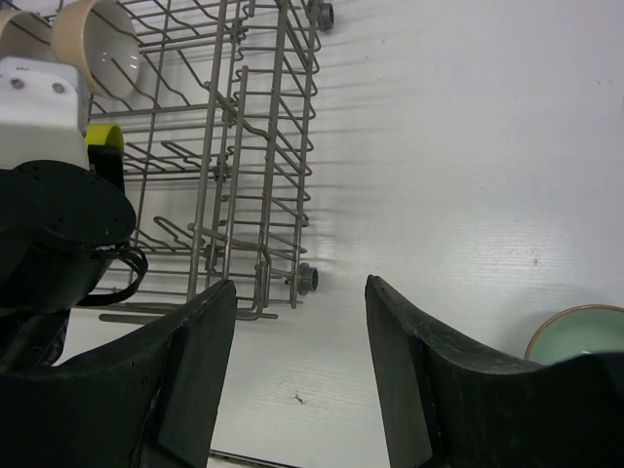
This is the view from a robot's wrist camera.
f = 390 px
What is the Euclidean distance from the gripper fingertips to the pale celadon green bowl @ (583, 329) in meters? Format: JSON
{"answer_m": 0.344}
